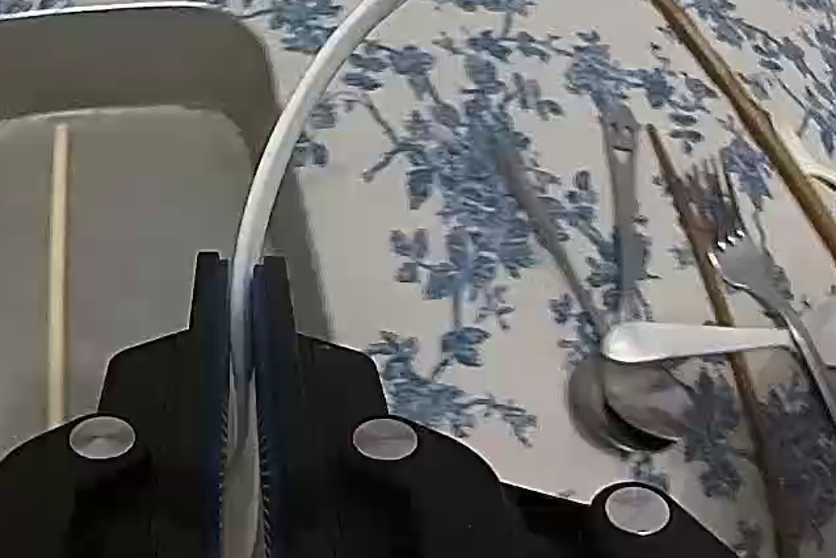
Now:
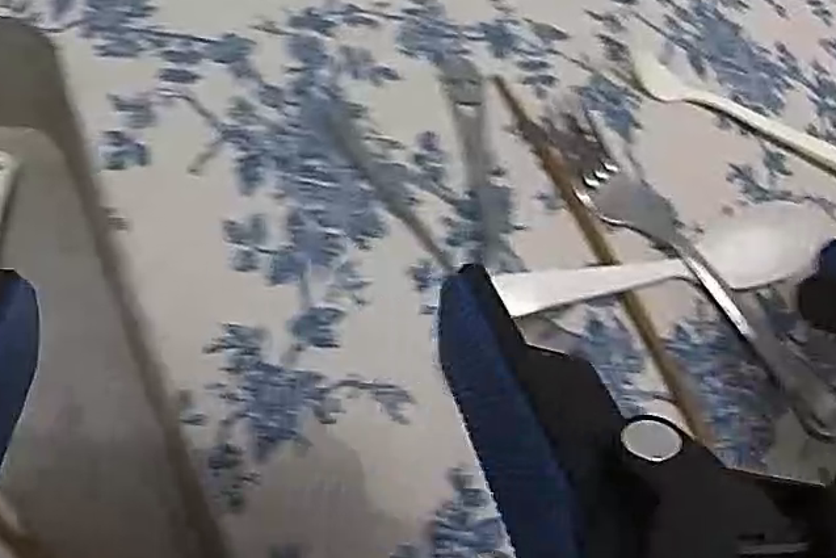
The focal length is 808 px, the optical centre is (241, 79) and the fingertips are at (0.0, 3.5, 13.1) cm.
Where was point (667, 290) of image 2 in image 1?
[770, 357]
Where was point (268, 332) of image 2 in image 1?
[420, 344]
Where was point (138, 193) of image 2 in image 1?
[316, 193]
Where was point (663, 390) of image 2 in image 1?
[750, 450]
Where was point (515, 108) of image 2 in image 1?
[663, 160]
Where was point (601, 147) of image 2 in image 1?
[734, 211]
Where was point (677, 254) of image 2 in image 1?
[785, 324]
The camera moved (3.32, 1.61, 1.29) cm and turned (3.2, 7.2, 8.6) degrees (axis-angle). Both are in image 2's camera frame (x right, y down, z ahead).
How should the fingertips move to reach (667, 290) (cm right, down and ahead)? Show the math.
In image 1: (770, 357)
Lens distortion: too large to triangulate
Estimated depth ≈ 26.4 cm
Right of the camera ≈ 15.9 cm
Down from the camera ≈ 7.9 cm
From the fingertips = (right, down, depth) - fingertips = (15.9, 7.9, 26.4) - (0.0, 3.5, 13.1) = (15.9, 4.4, 13.3) cm
Would closing now pinch that exact spot? no
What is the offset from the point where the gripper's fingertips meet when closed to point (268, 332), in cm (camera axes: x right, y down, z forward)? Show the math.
In image 1: (420, 344)
Lens distortion: too large to triangulate
Estimated depth ≈ 24.8 cm
Right of the camera ≈ 0.9 cm
Down from the camera ≈ 8.1 cm
From the fingertips = (right, down, depth) - fingertips = (0.9, 8.1, 24.8) - (0.0, 3.5, 13.1) = (0.9, 4.6, 11.7) cm
Would closing now pinch that exact spot? no
